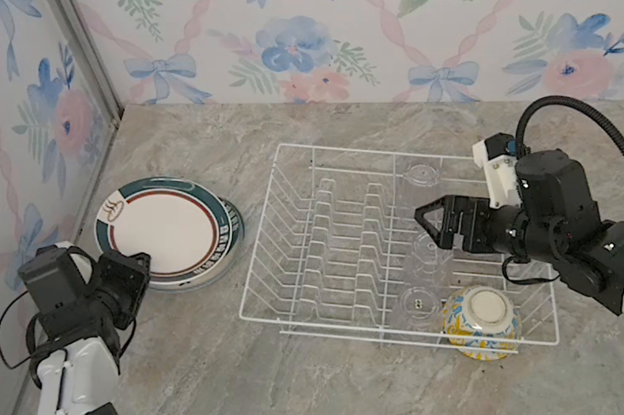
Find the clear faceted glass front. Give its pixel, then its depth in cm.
(419, 305), 83.7 cm
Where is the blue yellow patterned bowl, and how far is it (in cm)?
(483, 322), 85.9 cm
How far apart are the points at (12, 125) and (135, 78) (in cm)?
31.1
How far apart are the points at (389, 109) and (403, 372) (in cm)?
55.2
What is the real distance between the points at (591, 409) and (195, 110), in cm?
90.9
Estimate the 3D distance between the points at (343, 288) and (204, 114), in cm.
50.2
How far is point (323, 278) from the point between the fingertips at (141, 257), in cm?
28.3
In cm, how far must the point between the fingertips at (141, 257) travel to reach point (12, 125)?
29.9
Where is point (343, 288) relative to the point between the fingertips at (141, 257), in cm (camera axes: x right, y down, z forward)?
30.1, 6.3, 8.5
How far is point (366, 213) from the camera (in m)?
0.995
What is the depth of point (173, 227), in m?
0.952
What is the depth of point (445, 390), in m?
0.872
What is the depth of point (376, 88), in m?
1.222
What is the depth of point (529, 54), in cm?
115.5
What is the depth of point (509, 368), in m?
0.887
